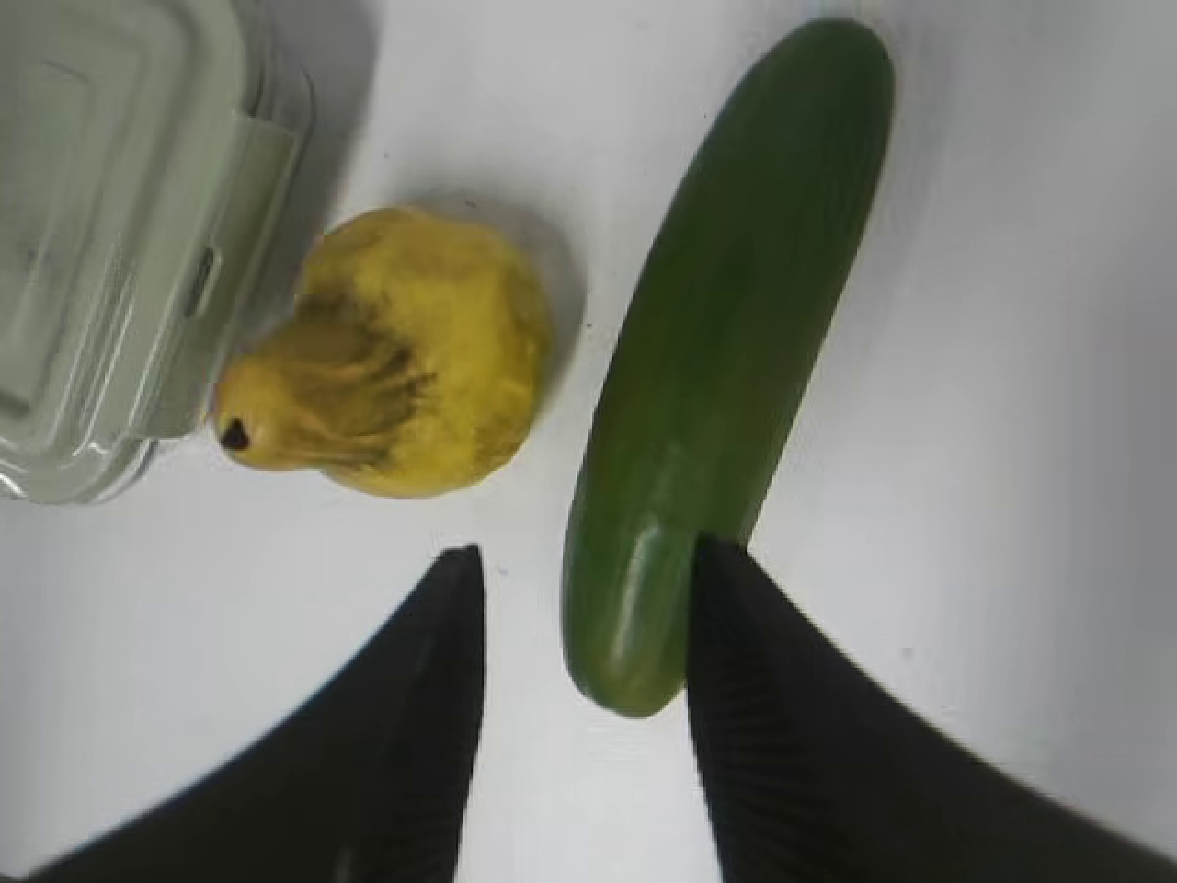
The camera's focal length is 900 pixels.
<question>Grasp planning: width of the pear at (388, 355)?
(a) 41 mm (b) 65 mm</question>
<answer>(b)</answer>
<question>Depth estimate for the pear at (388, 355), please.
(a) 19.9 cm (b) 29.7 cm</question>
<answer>(a)</answer>
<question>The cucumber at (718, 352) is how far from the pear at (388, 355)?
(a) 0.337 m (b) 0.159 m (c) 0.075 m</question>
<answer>(c)</answer>
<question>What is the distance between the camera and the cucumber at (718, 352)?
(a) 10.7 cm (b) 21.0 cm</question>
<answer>(b)</answer>
